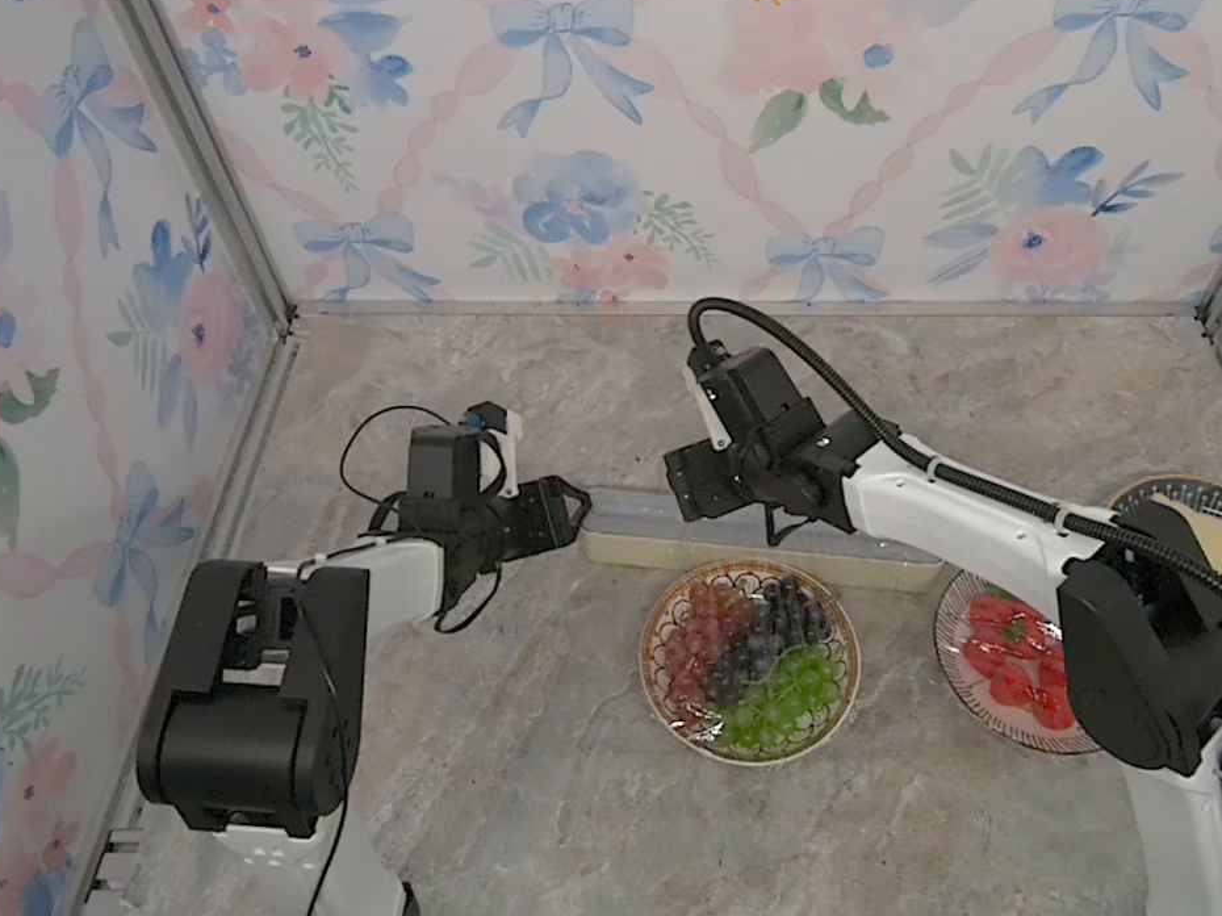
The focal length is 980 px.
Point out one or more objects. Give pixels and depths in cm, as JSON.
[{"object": "round plate with grapes", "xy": [753, 635], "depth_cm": 89.6}, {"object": "mixed colour grapes", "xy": [725, 638], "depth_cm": 92.6}]
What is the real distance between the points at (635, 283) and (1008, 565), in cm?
75.6
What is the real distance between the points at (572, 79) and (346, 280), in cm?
42.1
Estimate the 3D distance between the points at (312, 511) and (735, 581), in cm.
46.0
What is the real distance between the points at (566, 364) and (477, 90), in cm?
32.6
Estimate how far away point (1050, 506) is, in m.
0.595
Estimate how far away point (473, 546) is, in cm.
78.4
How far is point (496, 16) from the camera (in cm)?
97.7
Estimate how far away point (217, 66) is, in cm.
101.2
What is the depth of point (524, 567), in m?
1.008
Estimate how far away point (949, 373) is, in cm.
117.8
